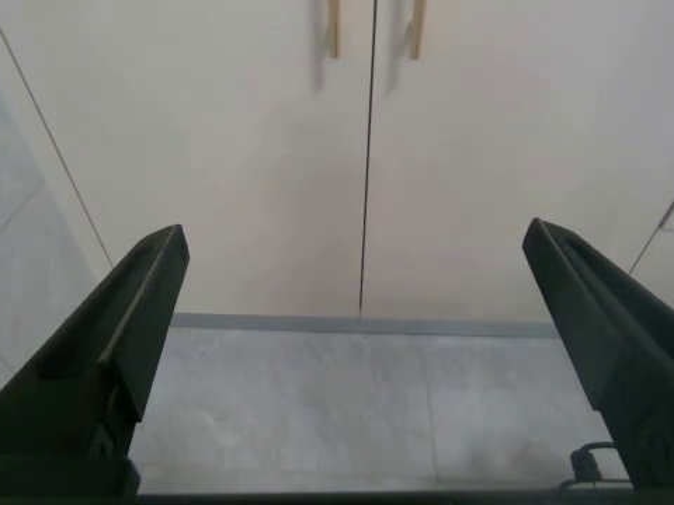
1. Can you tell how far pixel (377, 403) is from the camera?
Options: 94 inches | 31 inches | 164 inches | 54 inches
31 inches
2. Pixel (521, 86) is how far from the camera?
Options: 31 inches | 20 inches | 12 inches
20 inches
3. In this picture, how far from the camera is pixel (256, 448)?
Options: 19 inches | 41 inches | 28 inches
28 inches
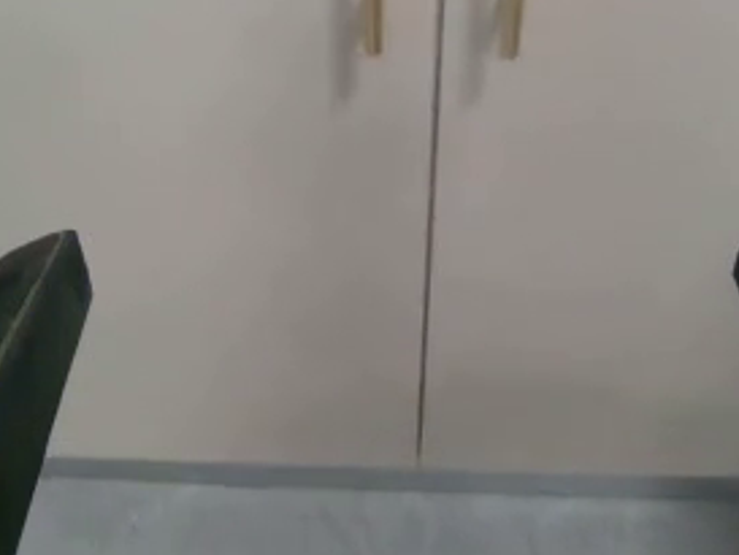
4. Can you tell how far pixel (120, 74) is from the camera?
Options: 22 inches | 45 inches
22 inches
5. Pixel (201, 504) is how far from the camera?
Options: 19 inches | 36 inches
36 inches
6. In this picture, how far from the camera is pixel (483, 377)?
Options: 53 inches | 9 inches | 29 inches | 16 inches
29 inches
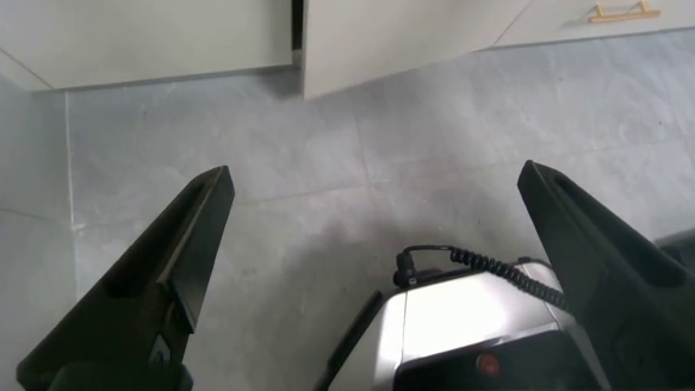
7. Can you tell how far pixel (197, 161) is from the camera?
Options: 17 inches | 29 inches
29 inches
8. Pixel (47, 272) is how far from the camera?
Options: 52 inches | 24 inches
24 inches
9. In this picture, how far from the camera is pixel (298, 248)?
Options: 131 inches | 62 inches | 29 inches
29 inches
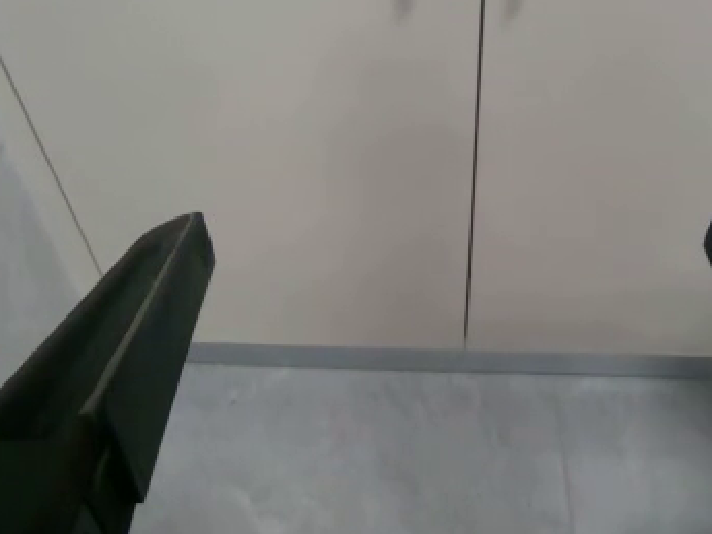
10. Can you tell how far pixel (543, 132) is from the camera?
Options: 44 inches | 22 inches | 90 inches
22 inches
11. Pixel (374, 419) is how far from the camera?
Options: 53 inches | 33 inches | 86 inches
33 inches
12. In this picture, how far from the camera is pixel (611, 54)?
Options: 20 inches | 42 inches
20 inches
